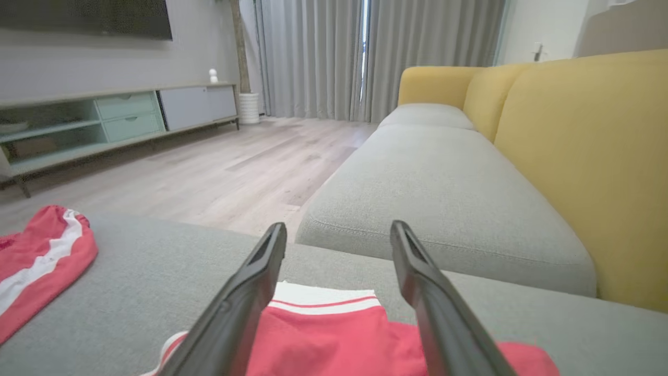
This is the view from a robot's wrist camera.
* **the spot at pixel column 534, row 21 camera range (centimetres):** 172
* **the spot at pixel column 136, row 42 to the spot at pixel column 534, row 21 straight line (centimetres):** 302
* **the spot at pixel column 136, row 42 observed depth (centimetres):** 201
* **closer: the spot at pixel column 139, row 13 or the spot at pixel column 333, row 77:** spot at pixel column 139, row 13
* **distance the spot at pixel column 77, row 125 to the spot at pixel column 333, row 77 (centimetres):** 270
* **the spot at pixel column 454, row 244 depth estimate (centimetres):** 45
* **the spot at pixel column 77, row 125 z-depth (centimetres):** 154
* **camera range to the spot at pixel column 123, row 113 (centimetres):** 174
